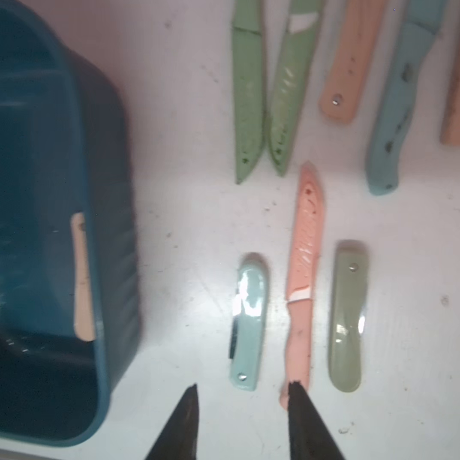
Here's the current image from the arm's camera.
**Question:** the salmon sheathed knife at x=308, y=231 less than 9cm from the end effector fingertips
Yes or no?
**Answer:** No.

